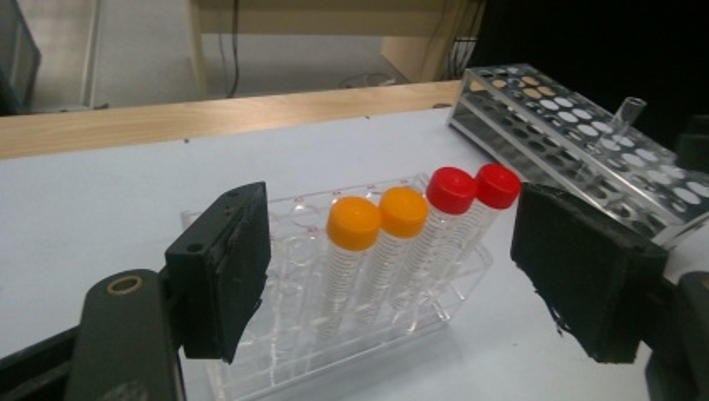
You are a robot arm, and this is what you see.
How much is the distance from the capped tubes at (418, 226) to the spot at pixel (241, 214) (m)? approx. 0.09m
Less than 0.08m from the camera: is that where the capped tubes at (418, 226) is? no
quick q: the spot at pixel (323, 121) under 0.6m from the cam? yes
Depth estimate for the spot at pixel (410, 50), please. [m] approx. 2.03m
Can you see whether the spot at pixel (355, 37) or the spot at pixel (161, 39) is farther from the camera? the spot at pixel (355, 37)
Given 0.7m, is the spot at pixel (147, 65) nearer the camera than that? no
